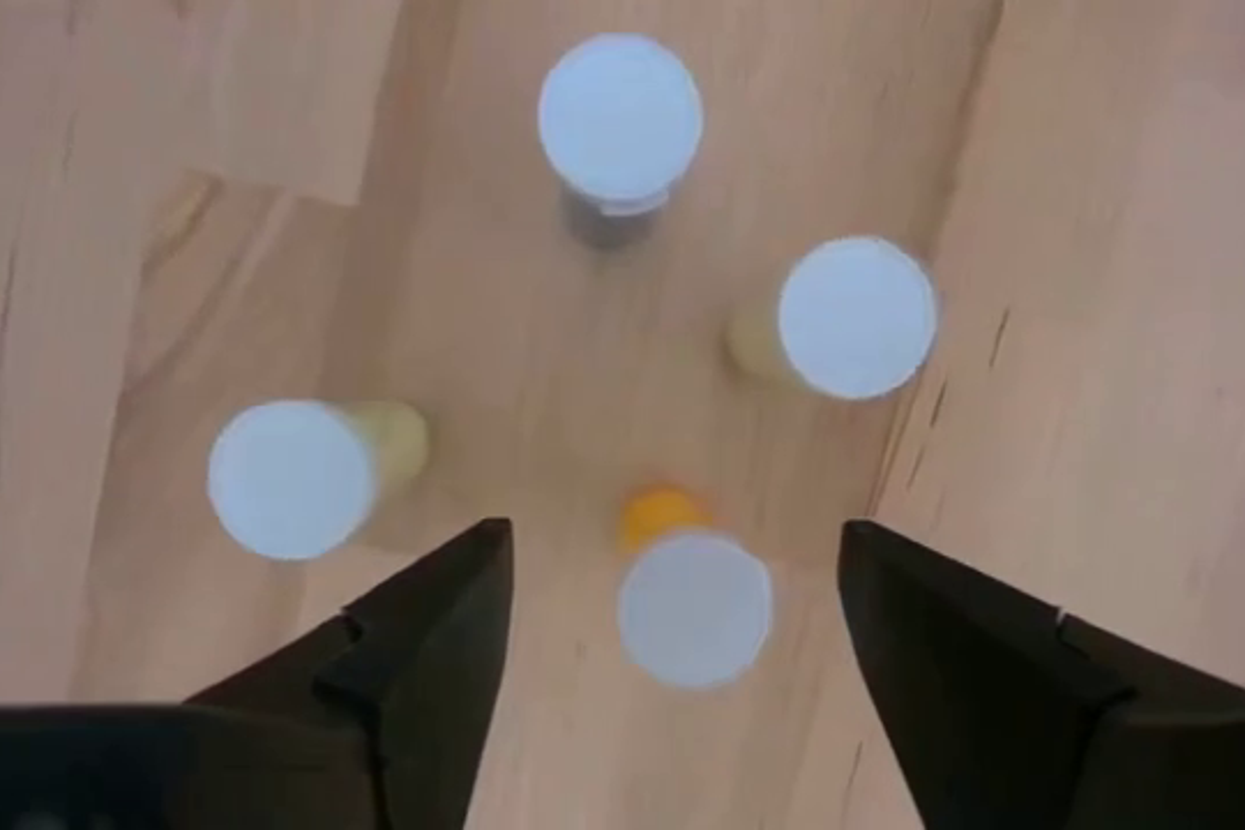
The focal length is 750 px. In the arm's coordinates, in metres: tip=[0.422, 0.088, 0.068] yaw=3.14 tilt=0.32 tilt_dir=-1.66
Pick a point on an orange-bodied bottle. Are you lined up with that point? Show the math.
Orange-bodied bottle: pixel (692, 605)
Going straight down, the gripper lands at: (675, 527)
Offset right in the image ≈ 0.003 m
Offset up in the image ≈ -0.013 m
Image right, in the arm's axes = (cos(yaw), sin(yaw)) = (cos(3.14), sin(3.14)) = (-1.000, 0.002)
Image up, in the arm's axes = (-sin(yaw), cos(yaw)) = (-0.002, -1.000)
Move = offset right × image right + offset up × image up = 0.003 × (-1.000, 0.002) + (-0.013) × (-0.002, -1.000) = (-0.003, 0.013) m
New position = tip + move = (0.422, 0.088) + (-0.003, 0.013) = (0.419, 0.101) m
Distance to move = √((-0.003)² + 0.013²) = 0.013 m
Lined up (within 0.02 m)? 0.013 < 0.02, so yes
